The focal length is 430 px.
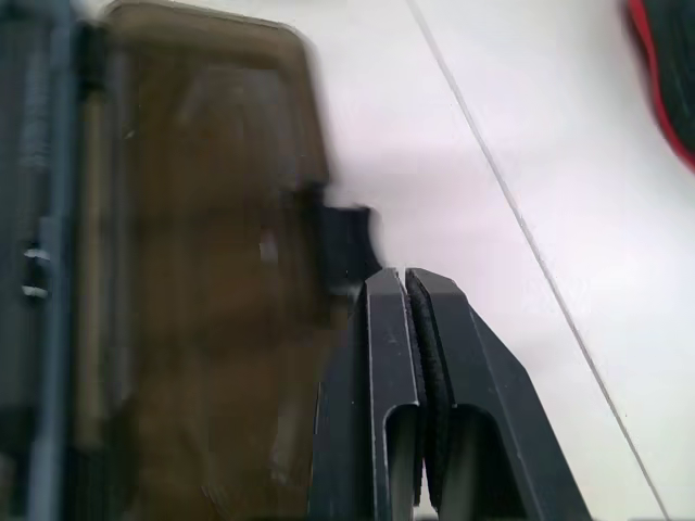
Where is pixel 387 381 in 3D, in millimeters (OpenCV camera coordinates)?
(7, 18, 62)

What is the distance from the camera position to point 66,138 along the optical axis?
15.3 centimetres

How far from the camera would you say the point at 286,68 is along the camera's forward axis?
207 millimetres

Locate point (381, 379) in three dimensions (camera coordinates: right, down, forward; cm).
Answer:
(0.6, 1.7, 6.3)

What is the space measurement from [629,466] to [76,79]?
1.001 feet

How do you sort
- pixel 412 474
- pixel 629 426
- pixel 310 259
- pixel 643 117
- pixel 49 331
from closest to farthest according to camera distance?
pixel 412 474, pixel 49 331, pixel 310 259, pixel 629 426, pixel 643 117

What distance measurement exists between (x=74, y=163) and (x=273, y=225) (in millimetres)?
73

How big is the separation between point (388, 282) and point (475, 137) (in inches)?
8.02

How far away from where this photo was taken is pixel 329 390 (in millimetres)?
65

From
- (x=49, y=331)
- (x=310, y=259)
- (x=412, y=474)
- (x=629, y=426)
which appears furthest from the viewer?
(x=629, y=426)

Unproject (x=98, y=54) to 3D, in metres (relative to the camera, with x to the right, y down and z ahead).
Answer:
(-0.097, -0.082, 0.168)

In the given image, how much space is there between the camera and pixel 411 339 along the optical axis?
7.1 cm

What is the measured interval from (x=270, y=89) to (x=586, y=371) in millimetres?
213

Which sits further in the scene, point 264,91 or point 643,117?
point 643,117

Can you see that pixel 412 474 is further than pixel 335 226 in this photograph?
No

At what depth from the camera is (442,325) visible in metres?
0.071

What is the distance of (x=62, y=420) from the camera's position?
0.428ft

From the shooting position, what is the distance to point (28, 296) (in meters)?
0.131

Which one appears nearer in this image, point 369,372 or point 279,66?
point 369,372

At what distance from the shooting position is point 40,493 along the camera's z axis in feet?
0.402

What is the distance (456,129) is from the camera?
254mm

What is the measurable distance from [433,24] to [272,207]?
0.200 metres

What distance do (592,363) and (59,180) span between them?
0.259 m
